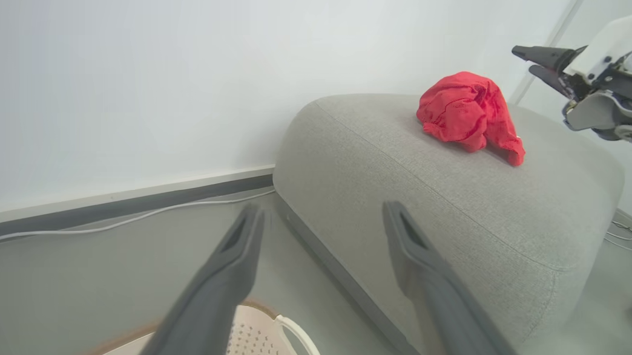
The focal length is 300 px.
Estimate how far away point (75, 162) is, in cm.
51.8
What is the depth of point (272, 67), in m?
0.642
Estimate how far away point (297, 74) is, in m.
0.691
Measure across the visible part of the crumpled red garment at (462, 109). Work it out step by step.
True size ≈ 15.9 cm
Endpoints: (421, 97), (514, 126)
Size in the image = √((514 - 421)² + (126 - 97)²) = 97 px
